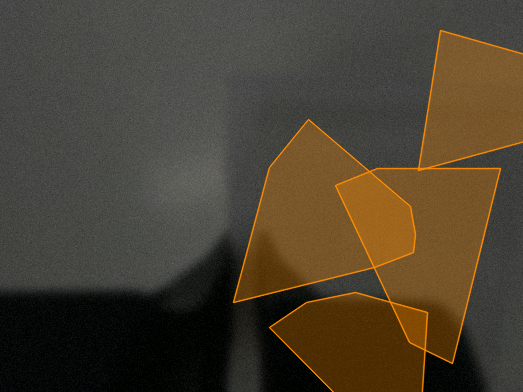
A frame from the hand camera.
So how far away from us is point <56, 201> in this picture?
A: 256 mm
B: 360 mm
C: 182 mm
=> B
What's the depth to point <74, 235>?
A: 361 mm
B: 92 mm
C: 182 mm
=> A
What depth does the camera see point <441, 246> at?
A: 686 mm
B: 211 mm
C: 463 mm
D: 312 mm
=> D
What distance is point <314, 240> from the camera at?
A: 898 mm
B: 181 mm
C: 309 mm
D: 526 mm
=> C
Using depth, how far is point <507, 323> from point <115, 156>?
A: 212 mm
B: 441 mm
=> B
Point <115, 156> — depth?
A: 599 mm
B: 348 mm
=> B
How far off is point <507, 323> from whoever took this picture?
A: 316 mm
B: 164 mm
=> A
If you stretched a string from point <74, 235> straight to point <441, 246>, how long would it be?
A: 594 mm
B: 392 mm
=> B
